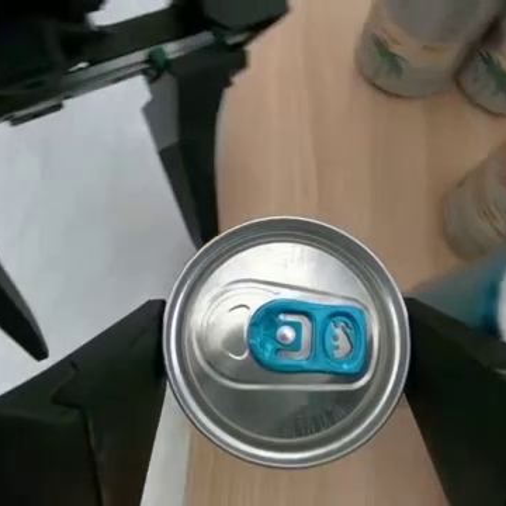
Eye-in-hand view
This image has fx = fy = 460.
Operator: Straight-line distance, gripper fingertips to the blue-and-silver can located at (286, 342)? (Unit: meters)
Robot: 0.017 meters
